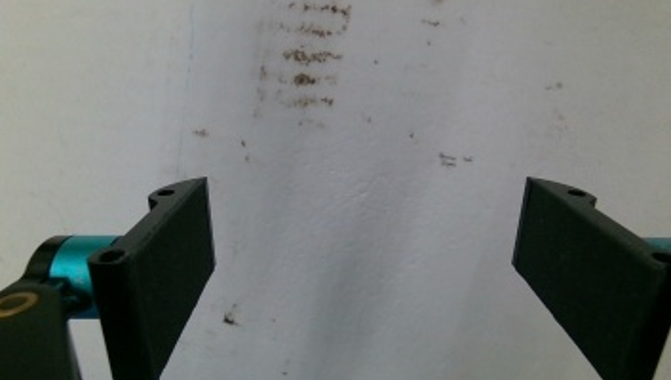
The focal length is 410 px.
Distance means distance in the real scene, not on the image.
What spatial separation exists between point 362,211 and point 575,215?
0.424ft

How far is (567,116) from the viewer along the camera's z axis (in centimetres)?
19.5

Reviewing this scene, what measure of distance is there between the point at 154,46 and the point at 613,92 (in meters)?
0.23

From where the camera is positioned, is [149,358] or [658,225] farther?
[658,225]

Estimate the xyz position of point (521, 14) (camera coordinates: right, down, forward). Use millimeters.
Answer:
(87, -82, 192)

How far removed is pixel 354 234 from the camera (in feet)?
0.69

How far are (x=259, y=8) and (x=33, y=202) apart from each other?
169 mm

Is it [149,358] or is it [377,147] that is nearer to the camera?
[149,358]

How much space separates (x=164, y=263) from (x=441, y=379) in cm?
18.3

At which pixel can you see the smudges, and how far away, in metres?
(310,46), 0.204 metres

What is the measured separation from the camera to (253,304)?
0.22 meters

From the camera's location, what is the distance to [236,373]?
0.749 feet

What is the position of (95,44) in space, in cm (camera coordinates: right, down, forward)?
(-12.8, -7.8, 21.7)

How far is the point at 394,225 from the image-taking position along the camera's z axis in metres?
0.21

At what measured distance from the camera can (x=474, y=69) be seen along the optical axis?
197 millimetres

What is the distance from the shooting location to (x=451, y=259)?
208 mm

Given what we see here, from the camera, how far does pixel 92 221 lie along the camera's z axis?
0.749ft
